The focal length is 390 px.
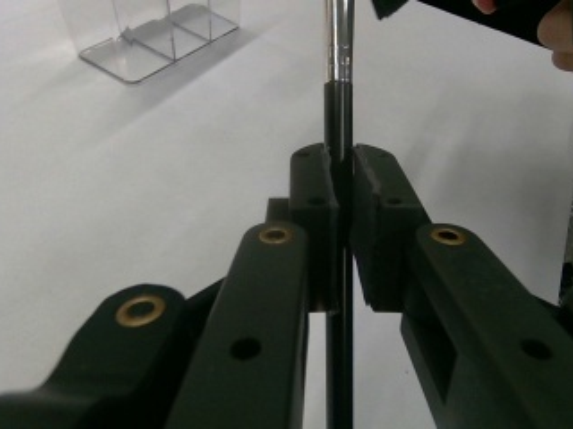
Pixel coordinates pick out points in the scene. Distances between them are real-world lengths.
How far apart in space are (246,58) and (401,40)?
162 mm

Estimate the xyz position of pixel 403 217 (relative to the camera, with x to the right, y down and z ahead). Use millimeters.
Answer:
(25, 1, 80)

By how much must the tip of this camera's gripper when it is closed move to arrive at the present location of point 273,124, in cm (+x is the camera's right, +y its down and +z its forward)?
(-2.2, -5.9, 16.9)

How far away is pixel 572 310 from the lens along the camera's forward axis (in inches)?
2.26

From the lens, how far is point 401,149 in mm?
275

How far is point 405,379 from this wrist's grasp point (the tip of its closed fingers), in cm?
11.4

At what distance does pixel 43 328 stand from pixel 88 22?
0.204 meters

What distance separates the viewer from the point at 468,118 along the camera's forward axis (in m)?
0.306

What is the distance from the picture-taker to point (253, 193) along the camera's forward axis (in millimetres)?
235

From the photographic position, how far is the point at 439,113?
30.6 cm

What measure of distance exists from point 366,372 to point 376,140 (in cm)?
16.5

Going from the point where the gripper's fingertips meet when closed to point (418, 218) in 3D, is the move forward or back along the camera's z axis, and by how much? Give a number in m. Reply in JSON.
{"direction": "back", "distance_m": 0.027}

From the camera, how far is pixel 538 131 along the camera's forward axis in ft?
1.006

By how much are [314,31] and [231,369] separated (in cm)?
37.3

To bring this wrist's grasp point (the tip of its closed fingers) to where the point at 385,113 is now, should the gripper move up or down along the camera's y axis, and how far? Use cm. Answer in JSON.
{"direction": "up", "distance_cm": 7.5}

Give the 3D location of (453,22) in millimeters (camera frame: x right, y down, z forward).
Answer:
(186, -214, 417)

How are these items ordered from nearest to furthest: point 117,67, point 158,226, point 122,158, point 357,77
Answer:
point 158,226, point 122,158, point 117,67, point 357,77

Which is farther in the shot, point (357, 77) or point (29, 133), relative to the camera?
point (357, 77)

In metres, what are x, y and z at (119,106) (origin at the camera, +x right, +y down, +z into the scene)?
(-0.112, -0.073, 0.271)

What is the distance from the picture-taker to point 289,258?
0.233ft

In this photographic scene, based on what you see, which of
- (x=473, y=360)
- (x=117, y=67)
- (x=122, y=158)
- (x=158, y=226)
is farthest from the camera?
(x=117, y=67)

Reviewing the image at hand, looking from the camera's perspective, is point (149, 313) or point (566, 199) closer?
point (149, 313)

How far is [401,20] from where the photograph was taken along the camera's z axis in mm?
404

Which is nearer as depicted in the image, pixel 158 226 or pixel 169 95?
pixel 158 226

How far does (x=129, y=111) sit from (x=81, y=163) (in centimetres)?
5.3

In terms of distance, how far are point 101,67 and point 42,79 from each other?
3.9cm

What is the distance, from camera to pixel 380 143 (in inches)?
10.85
